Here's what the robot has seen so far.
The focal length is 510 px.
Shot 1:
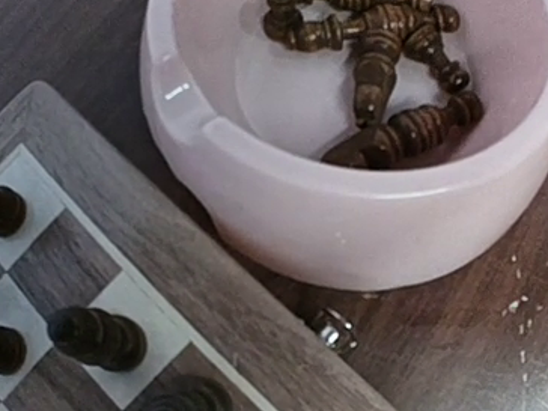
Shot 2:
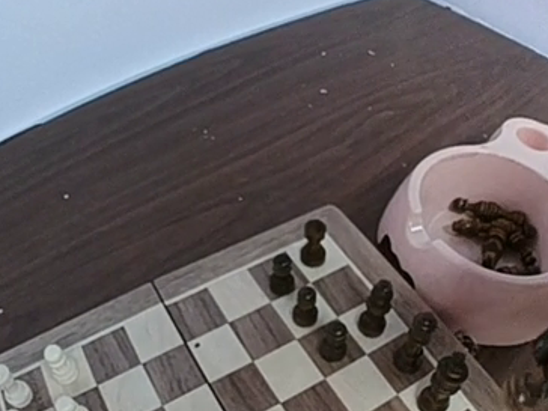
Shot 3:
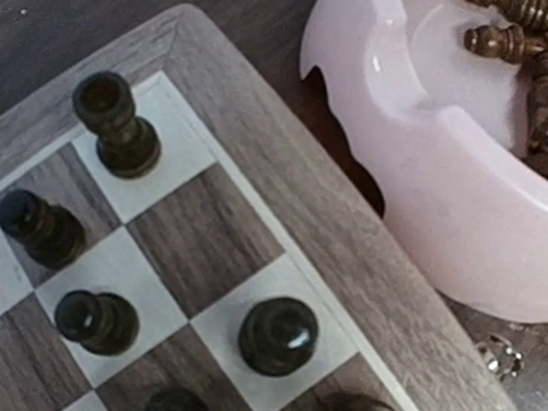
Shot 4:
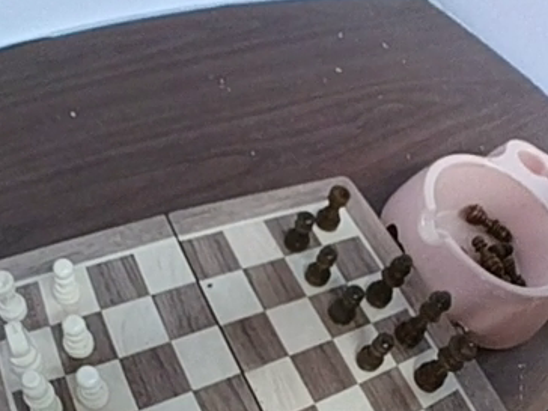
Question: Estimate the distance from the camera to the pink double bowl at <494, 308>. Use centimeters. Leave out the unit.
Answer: 31.3

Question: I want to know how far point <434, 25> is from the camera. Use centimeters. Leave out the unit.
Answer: 70.7

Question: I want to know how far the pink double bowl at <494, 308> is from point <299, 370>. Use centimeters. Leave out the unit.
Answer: 14.5

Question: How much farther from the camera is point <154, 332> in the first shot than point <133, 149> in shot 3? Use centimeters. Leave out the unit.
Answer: 2.0

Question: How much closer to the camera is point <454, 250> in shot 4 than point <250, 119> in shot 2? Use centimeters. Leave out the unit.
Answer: 17.5

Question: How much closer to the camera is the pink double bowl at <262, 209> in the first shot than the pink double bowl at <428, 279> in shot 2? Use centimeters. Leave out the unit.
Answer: 17.6

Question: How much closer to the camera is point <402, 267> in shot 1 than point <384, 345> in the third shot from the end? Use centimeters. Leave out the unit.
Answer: 13.7

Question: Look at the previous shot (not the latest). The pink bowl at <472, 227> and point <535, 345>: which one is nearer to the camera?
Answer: pink bowl at <472, 227>

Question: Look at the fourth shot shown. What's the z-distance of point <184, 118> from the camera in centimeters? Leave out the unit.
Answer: 42.5

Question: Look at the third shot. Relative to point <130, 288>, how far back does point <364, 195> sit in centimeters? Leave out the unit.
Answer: 2.5

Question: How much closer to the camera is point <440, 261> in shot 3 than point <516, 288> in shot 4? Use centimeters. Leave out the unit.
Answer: 17.4

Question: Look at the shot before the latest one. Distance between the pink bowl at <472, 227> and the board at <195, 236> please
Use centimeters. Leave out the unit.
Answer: 7.0

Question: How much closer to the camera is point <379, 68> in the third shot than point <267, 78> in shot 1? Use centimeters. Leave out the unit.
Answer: 6.8

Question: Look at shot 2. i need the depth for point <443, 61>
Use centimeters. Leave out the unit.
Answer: 58.7

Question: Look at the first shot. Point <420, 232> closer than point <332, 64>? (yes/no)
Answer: Yes.

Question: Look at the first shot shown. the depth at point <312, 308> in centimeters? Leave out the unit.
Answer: 16.6

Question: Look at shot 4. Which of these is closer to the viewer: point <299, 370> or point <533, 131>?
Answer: point <299, 370>

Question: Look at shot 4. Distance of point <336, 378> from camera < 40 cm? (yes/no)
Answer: Yes.

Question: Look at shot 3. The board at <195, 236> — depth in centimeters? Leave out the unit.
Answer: 12.8

